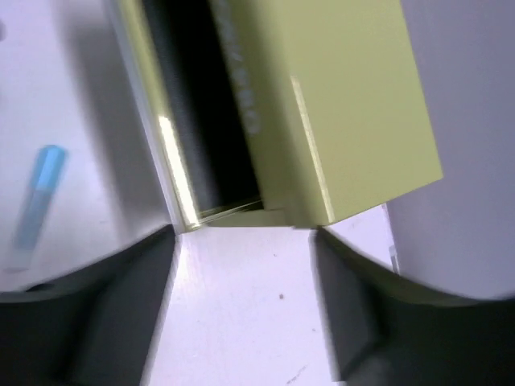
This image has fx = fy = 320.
Q: Give the 3D distance separating the blue marker at (52, 156) and the drawer at (283, 112). (Unit: millimetres) No need to be exact.
A: 243
Q: how long is the blue marker
(Unit: millimetres) No need to be exact.
A: 123
Q: From this vantage point, how far off is the blue marker (millimetres)? No need to be exact.
A: 308
